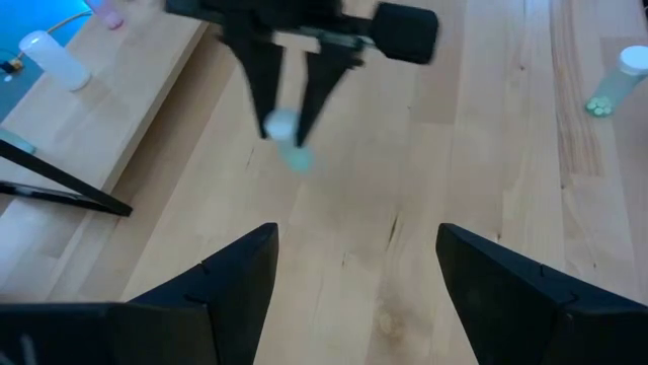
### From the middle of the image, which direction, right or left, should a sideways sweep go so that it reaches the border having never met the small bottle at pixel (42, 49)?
right

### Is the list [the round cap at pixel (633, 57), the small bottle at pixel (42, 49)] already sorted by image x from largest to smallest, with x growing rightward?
yes

